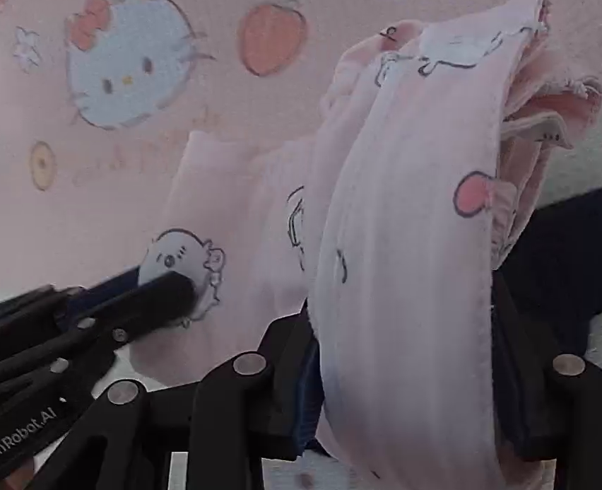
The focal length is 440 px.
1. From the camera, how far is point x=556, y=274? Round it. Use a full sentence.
Point x=556, y=274 is at a depth of 16 cm.
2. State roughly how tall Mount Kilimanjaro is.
Mount Kilimanjaro is about 5,895 metres tall.
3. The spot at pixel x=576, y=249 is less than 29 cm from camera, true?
Yes.
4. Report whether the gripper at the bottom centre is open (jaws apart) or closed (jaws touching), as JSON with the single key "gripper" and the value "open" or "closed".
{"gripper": "open"}
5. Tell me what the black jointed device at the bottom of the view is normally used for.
grasping and holding objects
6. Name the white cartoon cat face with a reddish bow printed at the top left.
Hello Kitty
